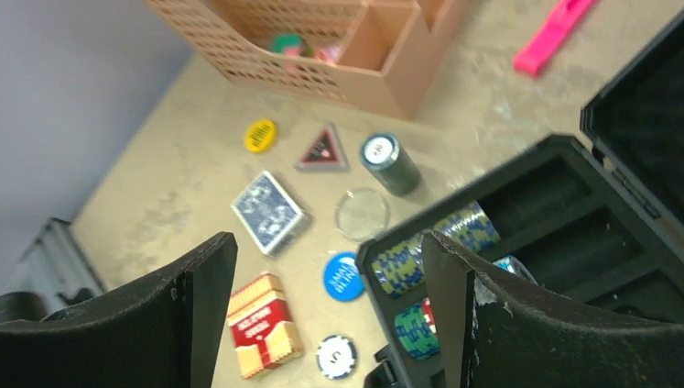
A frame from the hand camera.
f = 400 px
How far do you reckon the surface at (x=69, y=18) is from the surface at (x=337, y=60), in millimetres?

459 mm

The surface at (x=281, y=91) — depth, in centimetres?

55.2 cm

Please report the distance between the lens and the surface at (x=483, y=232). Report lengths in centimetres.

30.6 cm

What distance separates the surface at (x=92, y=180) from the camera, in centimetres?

71.0 cm

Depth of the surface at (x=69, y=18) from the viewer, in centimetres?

58.3 cm

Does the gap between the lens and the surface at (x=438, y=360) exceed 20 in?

nope

